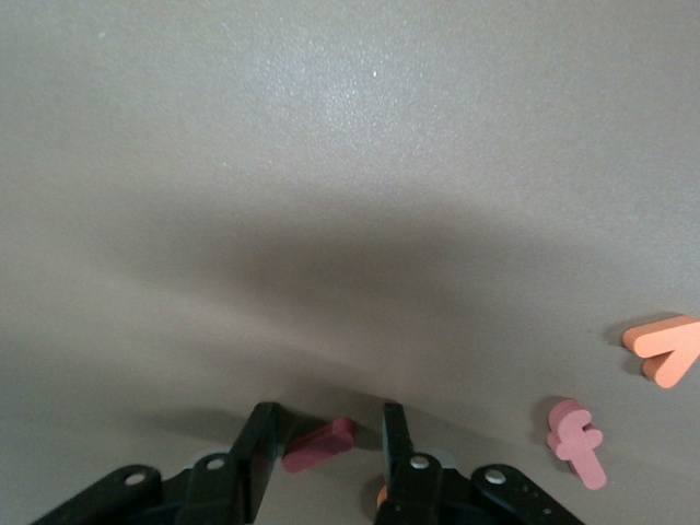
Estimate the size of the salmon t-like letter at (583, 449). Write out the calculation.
Physical size: about 3.2 cm
Edge pixels: (552, 407), (606, 479)
Apparent size = sqrt((606 - 552)^2 + (479 - 407)^2) = 90 px
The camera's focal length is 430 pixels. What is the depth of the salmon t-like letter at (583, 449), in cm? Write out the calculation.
Distance = focal length * physical size / apparent size = 430 * 3.2 / 90 = 15.3 cm
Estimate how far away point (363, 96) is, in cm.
13.0
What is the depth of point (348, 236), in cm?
13.9
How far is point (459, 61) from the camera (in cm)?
12.7
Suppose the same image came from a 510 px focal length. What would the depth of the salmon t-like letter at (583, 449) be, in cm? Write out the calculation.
Distance = focal length * physical size / apparent size = 510 * 3.2 / 90 = 18.1 cm
